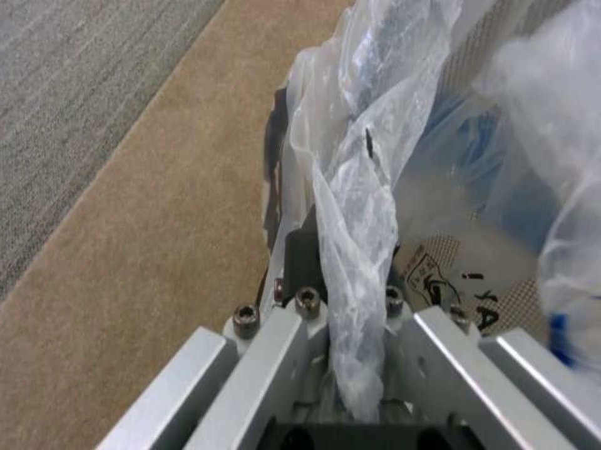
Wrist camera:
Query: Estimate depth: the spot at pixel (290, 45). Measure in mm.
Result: 626 millimetres
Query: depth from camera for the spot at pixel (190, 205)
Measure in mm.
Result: 438 millimetres
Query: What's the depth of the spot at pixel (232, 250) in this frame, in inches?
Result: 16.4 inches
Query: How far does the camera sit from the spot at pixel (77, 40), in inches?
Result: 21.8 inches
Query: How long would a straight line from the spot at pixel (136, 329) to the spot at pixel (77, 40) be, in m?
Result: 0.456 metres
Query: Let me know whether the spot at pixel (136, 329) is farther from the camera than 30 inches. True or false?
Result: False
